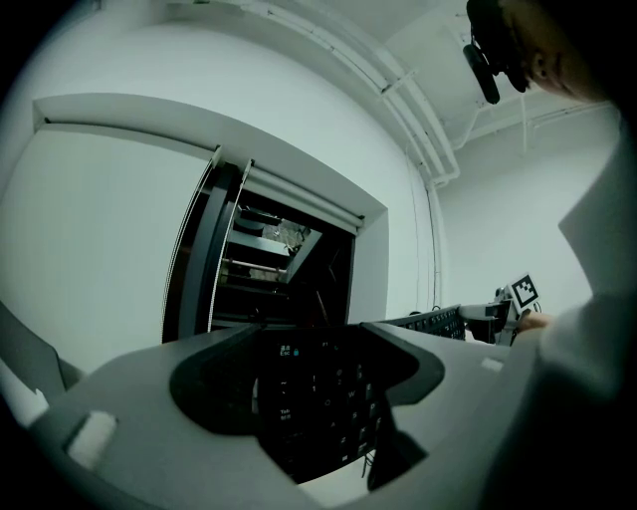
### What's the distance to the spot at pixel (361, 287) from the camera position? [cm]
Estimated at 83 cm.

